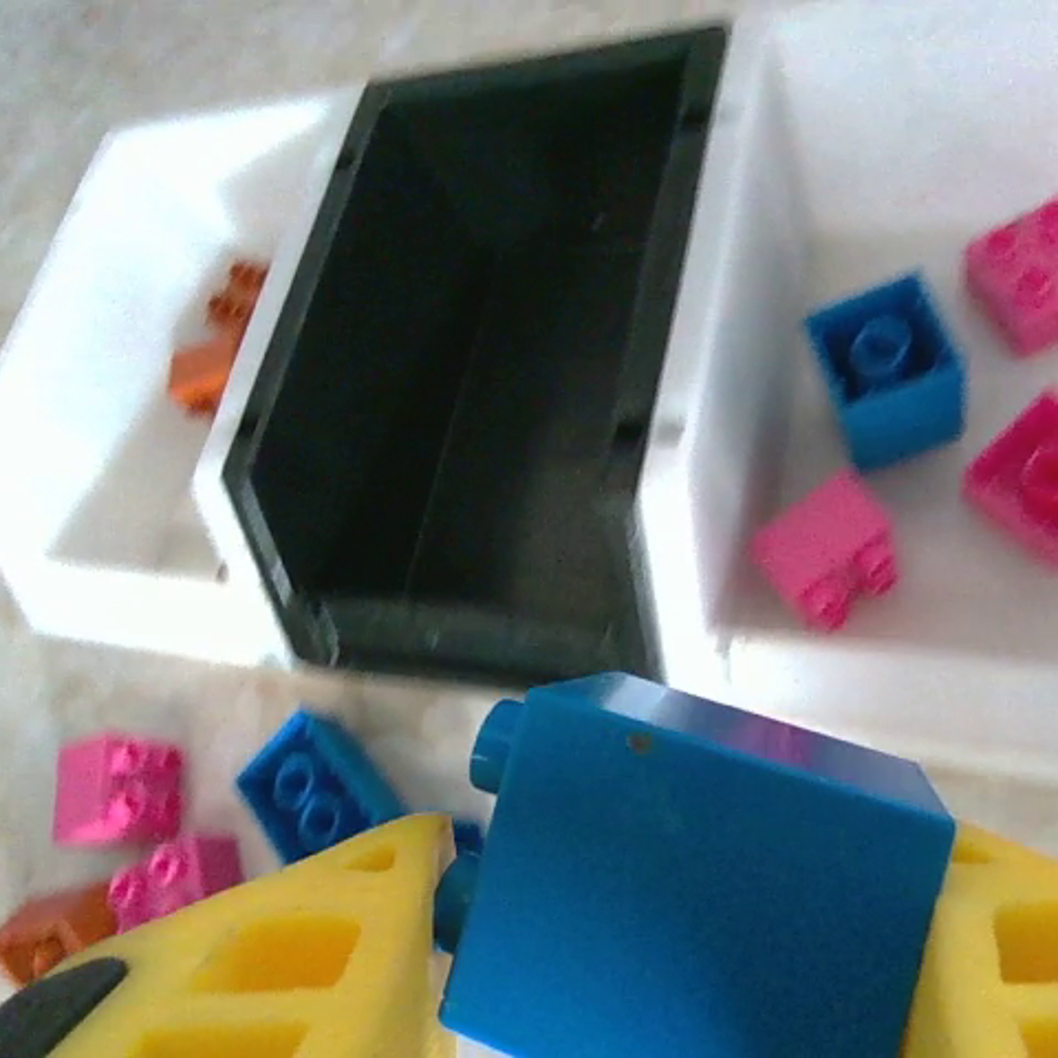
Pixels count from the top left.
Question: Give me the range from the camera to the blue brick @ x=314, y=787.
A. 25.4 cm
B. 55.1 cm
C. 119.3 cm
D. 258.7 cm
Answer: A. 25.4 cm

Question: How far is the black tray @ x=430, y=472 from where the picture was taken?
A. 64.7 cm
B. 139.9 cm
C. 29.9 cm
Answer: C. 29.9 cm

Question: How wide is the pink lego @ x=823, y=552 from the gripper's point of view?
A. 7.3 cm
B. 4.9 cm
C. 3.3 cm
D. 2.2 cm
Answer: C. 3.3 cm

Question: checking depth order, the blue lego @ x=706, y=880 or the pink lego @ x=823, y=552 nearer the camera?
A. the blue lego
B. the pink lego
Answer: A. the blue lego

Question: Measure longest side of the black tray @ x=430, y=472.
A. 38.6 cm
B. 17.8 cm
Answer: B. 17.8 cm

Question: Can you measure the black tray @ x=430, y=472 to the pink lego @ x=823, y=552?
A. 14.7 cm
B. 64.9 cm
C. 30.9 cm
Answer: A. 14.7 cm

